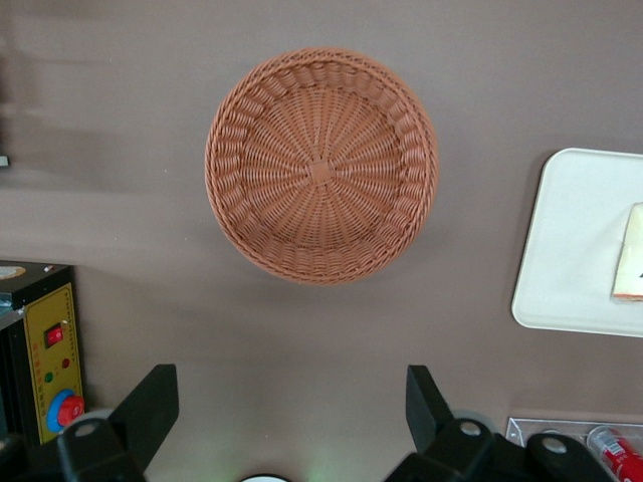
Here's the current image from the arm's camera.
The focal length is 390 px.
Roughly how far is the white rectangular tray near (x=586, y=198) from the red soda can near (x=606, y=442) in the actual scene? 390 mm
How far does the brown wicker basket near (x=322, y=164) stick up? 60 mm
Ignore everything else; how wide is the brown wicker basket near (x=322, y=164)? 288 mm
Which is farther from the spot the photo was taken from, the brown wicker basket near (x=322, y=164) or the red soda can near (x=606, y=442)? the red soda can
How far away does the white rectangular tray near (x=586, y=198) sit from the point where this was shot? 547 mm
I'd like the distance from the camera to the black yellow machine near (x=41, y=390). 523 mm
